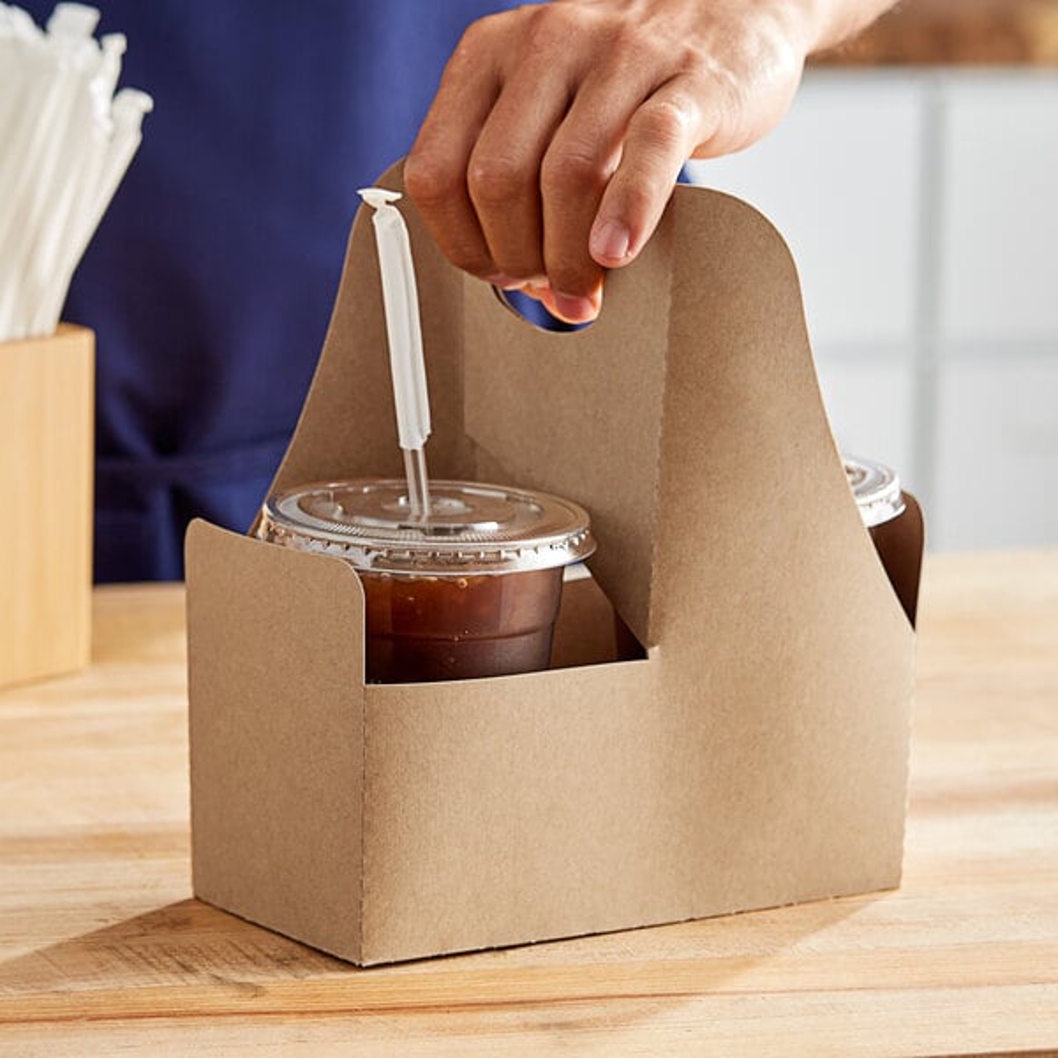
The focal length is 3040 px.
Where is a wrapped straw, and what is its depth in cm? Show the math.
Location: (404, 346)
Opposite edges: (383, 187), (425, 519)
Size in the image = sqrt((425 - 383)^2 + (519 - 187)^2) = 335 px
Actual size: about 9.8 cm
Distance = focal length * actual size / size in the image = 3040 * 9.8 / 335 = 88.9 cm
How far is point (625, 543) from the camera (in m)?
0.880
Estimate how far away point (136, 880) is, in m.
0.909
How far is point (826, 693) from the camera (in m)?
0.894
